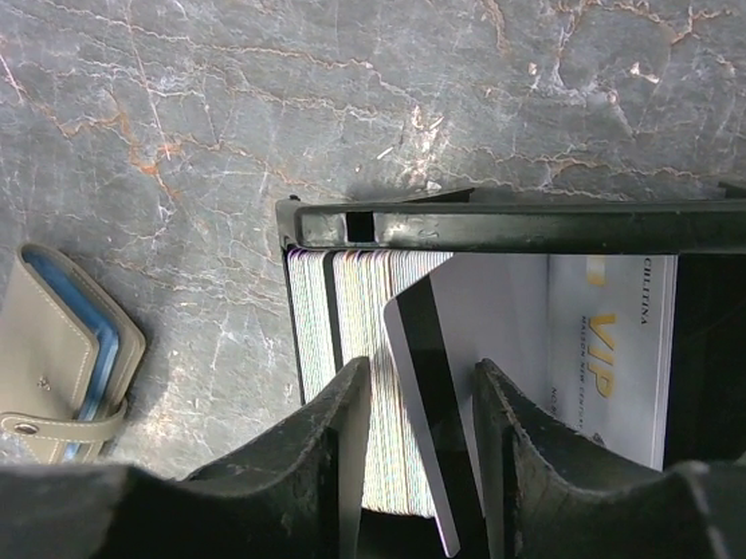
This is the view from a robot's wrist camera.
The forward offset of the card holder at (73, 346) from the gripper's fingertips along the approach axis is 5.9cm.
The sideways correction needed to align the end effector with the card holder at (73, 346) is 16.1cm to the left.
